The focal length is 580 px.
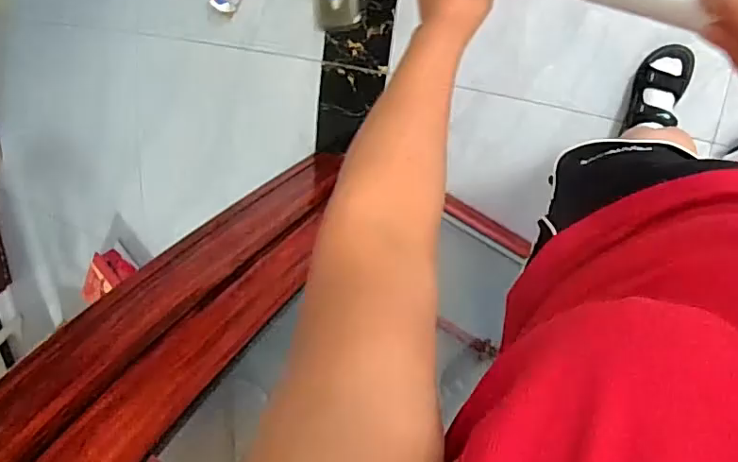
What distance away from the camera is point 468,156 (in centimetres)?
133.1

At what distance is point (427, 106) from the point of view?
43.8 centimetres

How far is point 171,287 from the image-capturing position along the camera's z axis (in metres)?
0.954

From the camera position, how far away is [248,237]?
1088mm

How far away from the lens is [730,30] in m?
0.220

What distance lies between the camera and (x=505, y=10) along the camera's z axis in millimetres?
1189

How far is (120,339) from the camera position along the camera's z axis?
0.810m

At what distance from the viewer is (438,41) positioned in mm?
459
